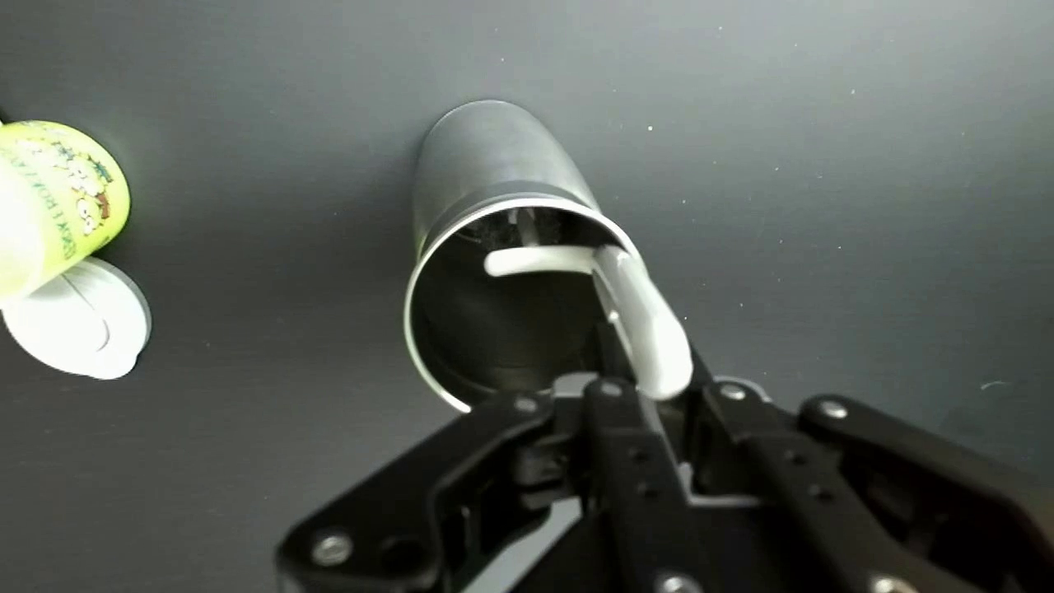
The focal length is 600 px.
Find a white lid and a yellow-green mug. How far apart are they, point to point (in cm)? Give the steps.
White lid: pixel (78, 324), depth ≈ 40.3 cm
Yellow-green mug: pixel (63, 186), depth ≈ 32.6 cm
Difference across the image ≈ 9.2 cm
Depth difference = 40.3 - 32.6 = 7.7 cm
Distance = √(difference across the image² + depth difference²) = √(9.2² + 7.7²) = 12.0 cm
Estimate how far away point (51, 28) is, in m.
0.347
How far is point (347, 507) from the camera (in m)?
0.091
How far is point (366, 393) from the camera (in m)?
0.470
